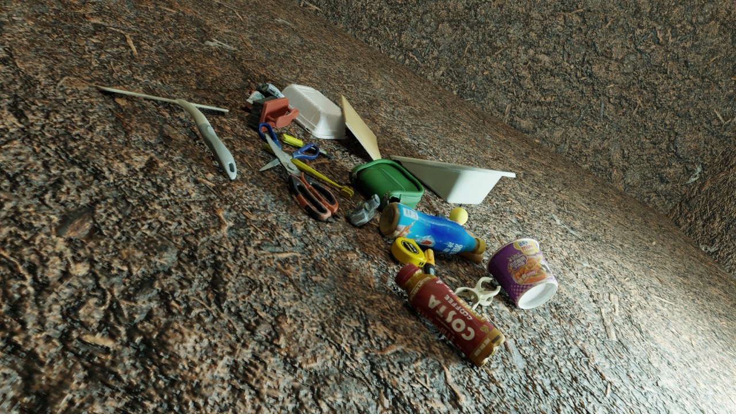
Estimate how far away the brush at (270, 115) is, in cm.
109.7
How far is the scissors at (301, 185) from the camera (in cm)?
92.9
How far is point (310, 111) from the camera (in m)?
1.232
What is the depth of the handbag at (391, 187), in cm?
105.6
